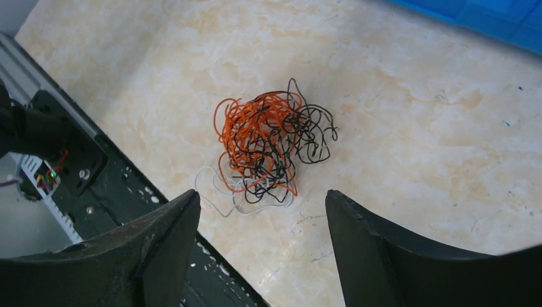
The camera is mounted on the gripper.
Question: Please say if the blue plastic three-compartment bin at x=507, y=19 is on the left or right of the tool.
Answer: Right

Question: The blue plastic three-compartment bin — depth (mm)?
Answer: About 213 millimetres

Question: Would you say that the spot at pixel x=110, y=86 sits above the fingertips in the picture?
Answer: Yes

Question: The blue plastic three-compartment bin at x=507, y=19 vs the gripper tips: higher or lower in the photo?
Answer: Higher

